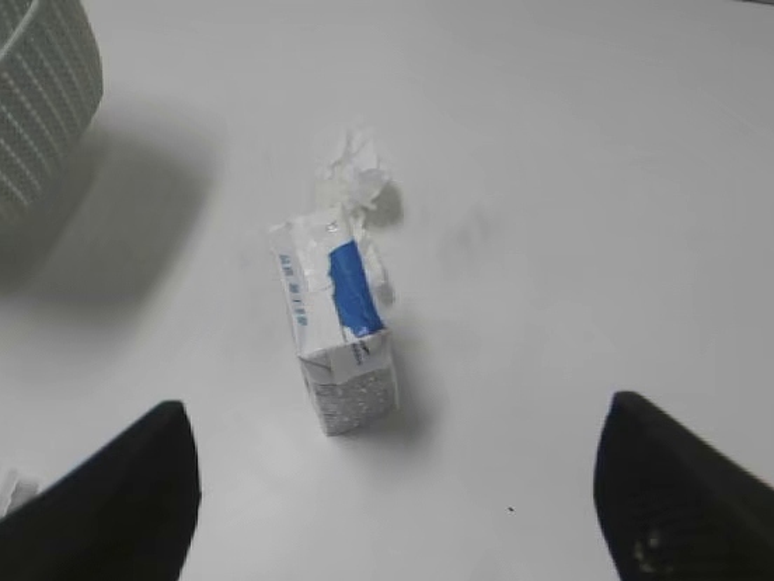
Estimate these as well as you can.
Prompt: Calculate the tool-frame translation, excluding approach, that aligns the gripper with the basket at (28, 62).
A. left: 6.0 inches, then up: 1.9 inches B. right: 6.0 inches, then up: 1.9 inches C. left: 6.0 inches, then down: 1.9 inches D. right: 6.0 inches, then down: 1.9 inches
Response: A. left: 6.0 inches, then up: 1.9 inches

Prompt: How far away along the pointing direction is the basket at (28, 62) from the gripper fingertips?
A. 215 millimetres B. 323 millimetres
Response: A. 215 millimetres

